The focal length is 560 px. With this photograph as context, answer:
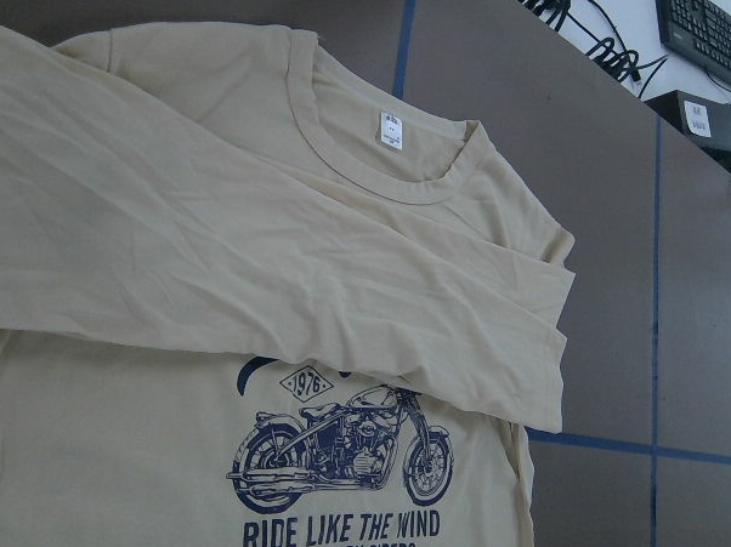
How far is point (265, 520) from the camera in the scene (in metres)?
0.32

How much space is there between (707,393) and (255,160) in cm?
63.6

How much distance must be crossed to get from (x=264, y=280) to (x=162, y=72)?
13.3 cm

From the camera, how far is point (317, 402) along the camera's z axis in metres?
0.36

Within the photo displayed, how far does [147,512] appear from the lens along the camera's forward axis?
28.4 cm

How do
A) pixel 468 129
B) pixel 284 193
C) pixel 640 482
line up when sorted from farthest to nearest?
1. pixel 640 482
2. pixel 468 129
3. pixel 284 193

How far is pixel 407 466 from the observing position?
390 mm

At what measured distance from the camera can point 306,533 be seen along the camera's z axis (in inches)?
13.25

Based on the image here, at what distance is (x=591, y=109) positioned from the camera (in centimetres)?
61.0

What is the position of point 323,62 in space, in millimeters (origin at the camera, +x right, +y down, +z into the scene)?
(-29, -147, 394)

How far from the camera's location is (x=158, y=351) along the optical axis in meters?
0.30

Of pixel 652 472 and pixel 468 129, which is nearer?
pixel 468 129

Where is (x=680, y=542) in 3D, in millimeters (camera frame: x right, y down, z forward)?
(343, 294, 615)

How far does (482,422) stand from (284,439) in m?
0.17

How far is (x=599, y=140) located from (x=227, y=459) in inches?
19.96

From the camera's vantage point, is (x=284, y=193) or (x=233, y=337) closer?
(x=233, y=337)

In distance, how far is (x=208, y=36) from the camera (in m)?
0.34

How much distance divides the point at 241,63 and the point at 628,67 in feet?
2.01

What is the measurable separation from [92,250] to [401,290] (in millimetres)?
205

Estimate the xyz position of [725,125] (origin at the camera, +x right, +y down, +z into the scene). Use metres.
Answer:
(0.595, -0.245, 0.939)

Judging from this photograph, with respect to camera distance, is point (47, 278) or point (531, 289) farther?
point (531, 289)

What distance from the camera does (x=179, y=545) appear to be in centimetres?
29.1

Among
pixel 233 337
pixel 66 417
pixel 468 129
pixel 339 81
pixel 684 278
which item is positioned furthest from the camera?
pixel 684 278
